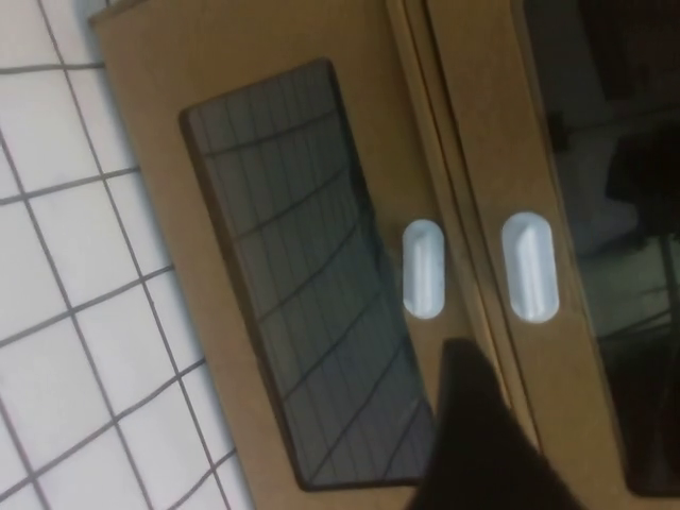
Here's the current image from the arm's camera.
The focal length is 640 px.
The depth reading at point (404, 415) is 10 in.
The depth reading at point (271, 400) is 12 in.
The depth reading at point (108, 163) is 12 in.
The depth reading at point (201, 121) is 11 in.
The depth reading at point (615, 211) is 9 in.
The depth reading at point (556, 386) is 9 in.
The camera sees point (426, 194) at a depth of 9 in.
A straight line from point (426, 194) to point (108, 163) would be 6 in long.
